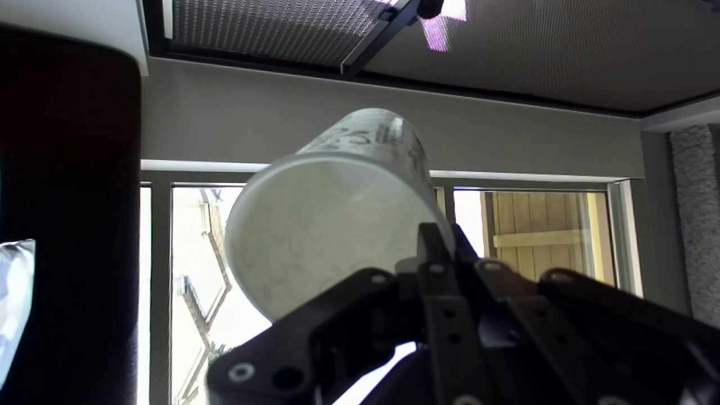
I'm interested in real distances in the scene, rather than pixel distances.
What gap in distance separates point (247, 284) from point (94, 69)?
84.3cm

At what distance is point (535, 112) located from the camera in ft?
4.61

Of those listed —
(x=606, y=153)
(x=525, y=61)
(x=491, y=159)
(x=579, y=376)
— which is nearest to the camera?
(x=579, y=376)

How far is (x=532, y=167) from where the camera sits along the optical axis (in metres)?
1.38

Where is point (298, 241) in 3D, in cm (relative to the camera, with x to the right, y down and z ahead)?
(-3.1, 1.8, 19.7)

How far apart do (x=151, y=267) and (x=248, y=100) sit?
478 mm

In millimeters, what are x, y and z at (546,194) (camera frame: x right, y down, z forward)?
(792, -40, 1783)

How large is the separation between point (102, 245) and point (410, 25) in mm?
764

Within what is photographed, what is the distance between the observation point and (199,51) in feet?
3.17

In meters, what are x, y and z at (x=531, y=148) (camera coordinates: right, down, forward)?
(0.565, -0.188, 1.387)

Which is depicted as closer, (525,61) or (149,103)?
(149,103)

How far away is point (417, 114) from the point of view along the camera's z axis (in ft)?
4.03

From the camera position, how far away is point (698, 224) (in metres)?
1.47

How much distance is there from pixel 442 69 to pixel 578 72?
400 mm

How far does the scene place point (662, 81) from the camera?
50.24 inches

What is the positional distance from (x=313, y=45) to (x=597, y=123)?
1110 millimetres

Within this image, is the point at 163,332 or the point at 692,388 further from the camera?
the point at 163,332

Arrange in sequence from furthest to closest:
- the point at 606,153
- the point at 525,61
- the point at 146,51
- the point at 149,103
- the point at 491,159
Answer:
the point at 606,153 → the point at 491,159 → the point at 525,61 → the point at 149,103 → the point at 146,51

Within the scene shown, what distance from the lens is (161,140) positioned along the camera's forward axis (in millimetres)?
960

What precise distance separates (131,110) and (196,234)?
385 millimetres

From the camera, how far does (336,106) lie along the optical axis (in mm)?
1130

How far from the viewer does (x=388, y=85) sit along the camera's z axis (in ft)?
3.89
